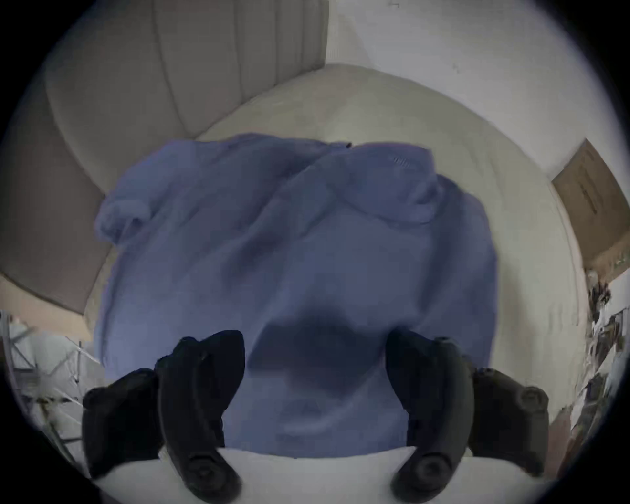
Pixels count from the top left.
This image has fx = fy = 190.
Operator: Need the closer of pixel (407, 131) and pixel (374, 99) to the camera.
Options: pixel (407, 131) | pixel (374, 99)
Robot: pixel (407, 131)
Operator: So how far away from us is pixel (387, 110) in this picture?
Options: 13.1 centimetres | 2.9 centimetres | 6.2 centimetres | 27.7 centimetres
Robot: 27.7 centimetres
Operator: Find which of pixel (396, 99) and pixel (268, 112) lies farther from the camera.
Options: pixel (268, 112) | pixel (396, 99)
Robot: pixel (396, 99)
Operator: How far apart are pixel (268, 112) and pixel (396, 99) in real space, point to point?
Options: 17.8 centimetres | 31.6 centimetres
Robot: 31.6 centimetres
Operator: If I'm looking through this camera, how far away is pixel (451, 161)?
Options: 21.8 centimetres | 11.8 centimetres
Robot: 21.8 centimetres
Operator: Camera distance of pixel (349, 137)?
Options: 34.4 centimetres | 21.7 centimetres
Robot: 21.7 centimetres
